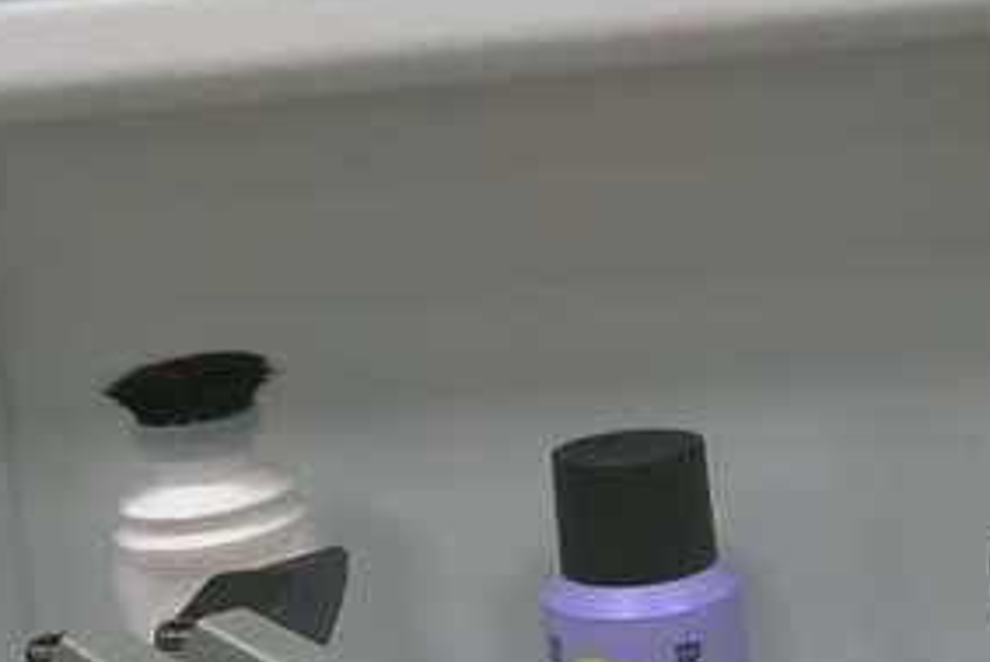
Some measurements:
Tell me if the black cap @ 631,485 would slide into a 2in opening without touching the sides. (yes/no)
=> yes
How far is the purple bottle @ 645,604 from the black cap @ 631,485 in inches? A rough figure will do.
=> 1in
